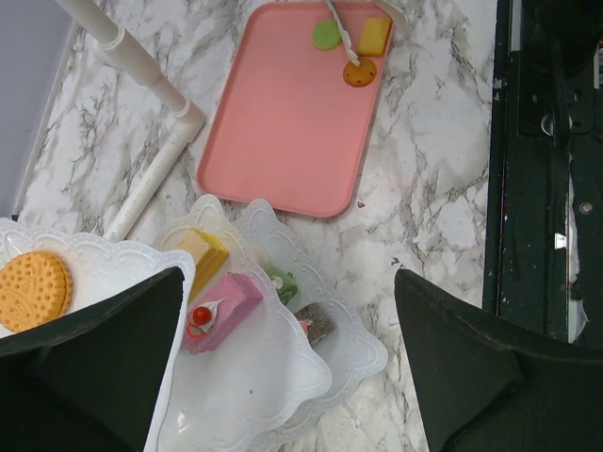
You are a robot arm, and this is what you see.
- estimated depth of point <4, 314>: 8.3 in
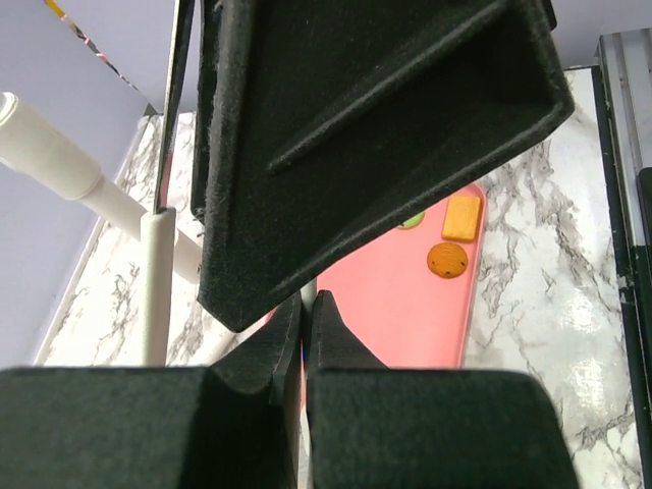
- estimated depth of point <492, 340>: 15.6 in
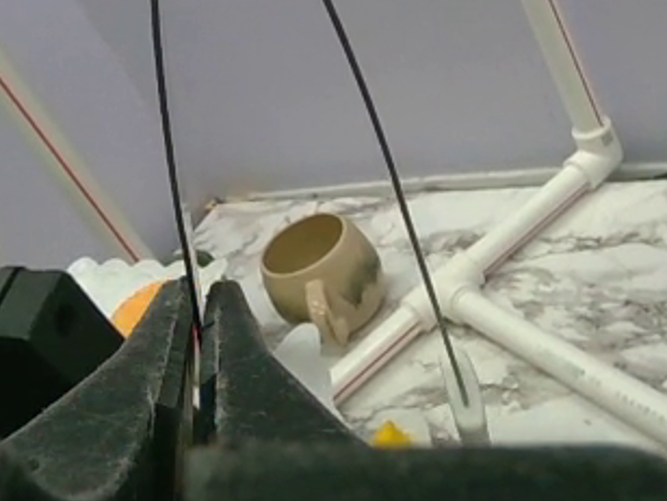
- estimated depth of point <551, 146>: 31.8 in
